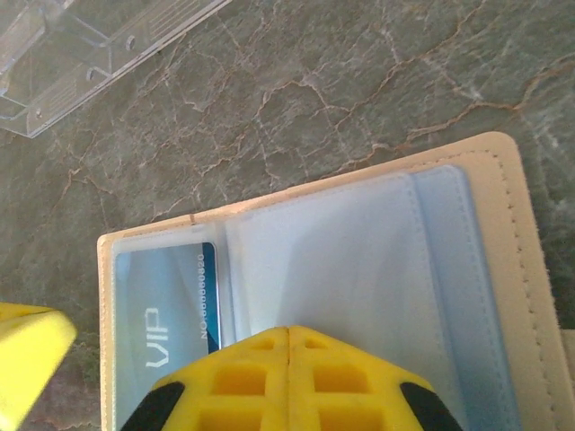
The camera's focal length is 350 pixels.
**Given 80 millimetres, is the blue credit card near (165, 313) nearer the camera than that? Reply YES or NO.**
NO

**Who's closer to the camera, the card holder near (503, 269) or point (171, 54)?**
the card holder near (503, 269)

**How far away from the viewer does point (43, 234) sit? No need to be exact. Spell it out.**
two hundred five millimetres

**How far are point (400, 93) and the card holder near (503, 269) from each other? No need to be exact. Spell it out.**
fifty millimetres

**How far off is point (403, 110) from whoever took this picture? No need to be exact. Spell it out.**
ninety-one millimetres

